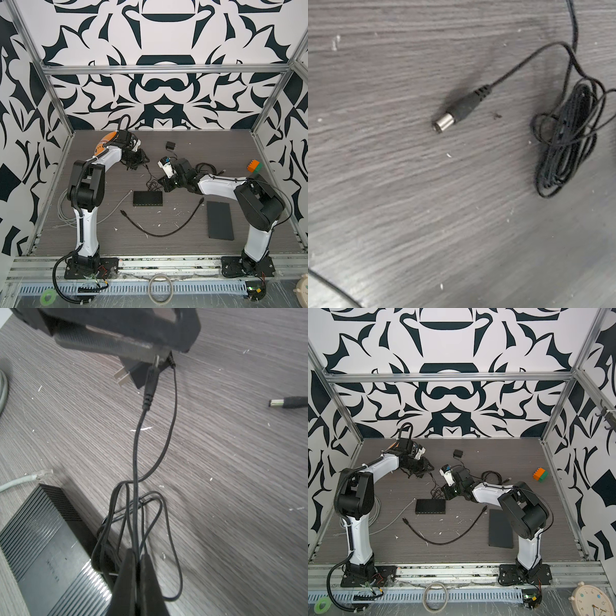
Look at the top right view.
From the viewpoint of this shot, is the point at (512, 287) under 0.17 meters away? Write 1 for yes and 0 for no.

0

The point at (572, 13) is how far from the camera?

About 22.4 centimeters.

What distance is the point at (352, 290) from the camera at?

About 15.4 centimeters.

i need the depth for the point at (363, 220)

About 15.3 centimeters.

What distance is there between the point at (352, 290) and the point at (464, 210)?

About 6.9 centimeters.

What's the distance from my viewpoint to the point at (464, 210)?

About 19.7 centimeters.

